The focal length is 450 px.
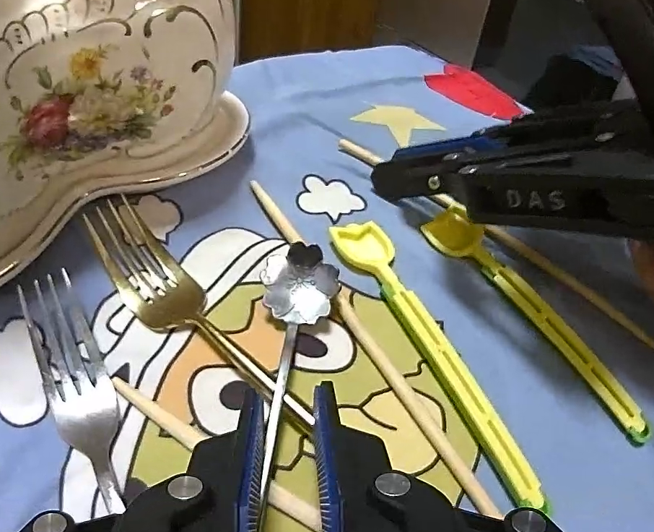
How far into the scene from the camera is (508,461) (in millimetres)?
126

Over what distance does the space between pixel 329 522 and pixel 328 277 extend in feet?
0.332

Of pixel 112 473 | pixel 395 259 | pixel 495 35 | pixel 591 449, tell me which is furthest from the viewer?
pixel 495 35

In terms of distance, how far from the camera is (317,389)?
11.6 cm

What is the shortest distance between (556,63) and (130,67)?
51.8 centimetres

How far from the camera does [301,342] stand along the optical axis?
15.3cm

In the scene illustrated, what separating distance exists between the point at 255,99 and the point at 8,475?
0.233 metres

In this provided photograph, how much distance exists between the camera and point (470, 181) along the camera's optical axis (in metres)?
0.143

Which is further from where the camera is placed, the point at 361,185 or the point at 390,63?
the point at 390,63

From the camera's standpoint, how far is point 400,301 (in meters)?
0.164

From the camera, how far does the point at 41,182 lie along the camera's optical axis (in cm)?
13.5

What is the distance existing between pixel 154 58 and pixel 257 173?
0.287ft

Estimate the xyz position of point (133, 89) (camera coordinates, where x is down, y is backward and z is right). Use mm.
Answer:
(-61, -134, -65)

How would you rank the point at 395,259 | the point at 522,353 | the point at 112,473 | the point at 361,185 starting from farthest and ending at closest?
the point at 361,185
the point at 395,259
the point at 522,353
the point at 112,473

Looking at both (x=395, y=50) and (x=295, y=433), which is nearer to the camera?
(x=295, y=433)

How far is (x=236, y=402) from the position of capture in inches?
5.31

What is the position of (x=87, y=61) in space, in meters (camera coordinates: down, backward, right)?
(-0.068, -0.118, -0.075)

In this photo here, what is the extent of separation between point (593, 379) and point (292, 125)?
195 millimetres

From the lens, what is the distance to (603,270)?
0.201 meters

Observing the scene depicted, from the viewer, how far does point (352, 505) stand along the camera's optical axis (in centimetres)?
7.4

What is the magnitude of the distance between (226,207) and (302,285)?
5.8 centimetres

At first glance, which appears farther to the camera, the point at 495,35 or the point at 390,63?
the point at 495,35

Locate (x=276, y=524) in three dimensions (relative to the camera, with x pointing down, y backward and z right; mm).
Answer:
(73, -111, -13)
